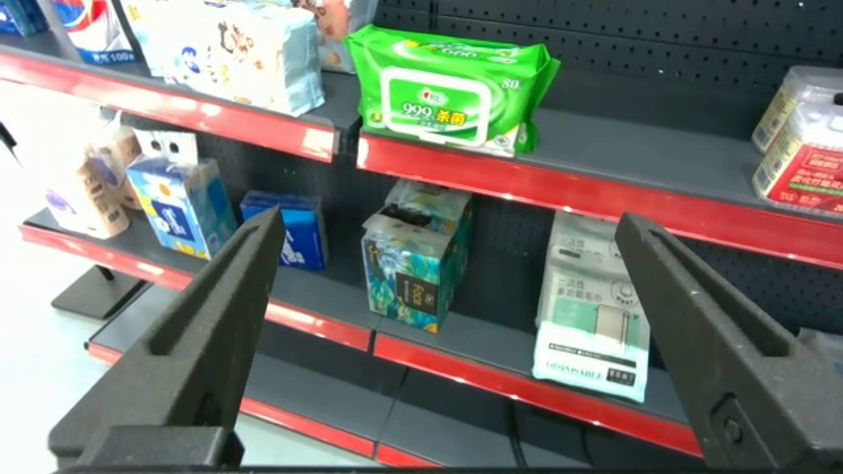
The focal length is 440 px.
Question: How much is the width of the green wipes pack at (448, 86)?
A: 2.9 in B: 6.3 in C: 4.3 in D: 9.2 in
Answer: C

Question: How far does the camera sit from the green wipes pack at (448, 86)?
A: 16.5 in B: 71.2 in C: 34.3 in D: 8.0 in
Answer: A

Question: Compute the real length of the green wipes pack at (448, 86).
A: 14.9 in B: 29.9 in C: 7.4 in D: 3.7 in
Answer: C

